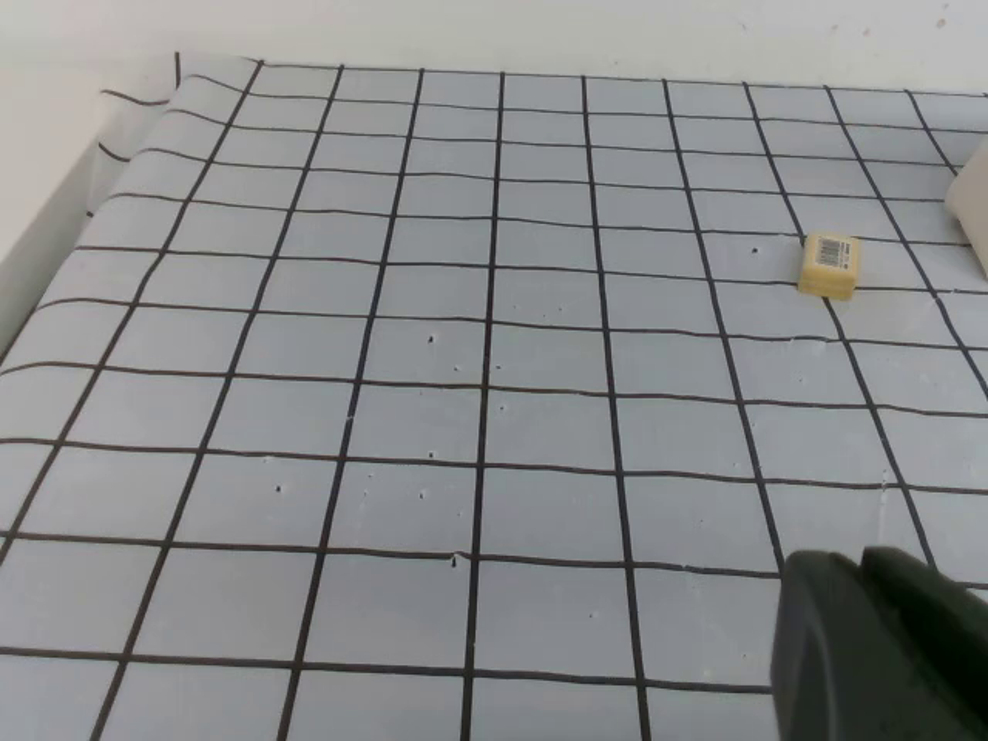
To grasp the eraser near column 831, row 255, what opening width is needed (inches)? -> 0.8
Please tell me the depth of the eraser near column 831, row 255 as seen from the camera. Give it in inches. -> 15.5
